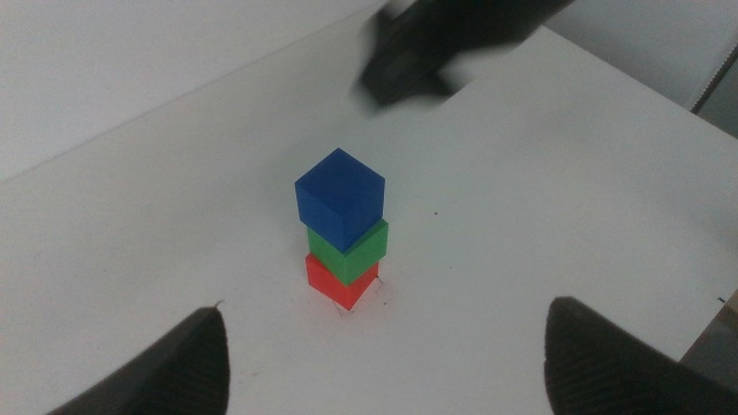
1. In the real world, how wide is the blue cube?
It measures about 7.1 centimetres.
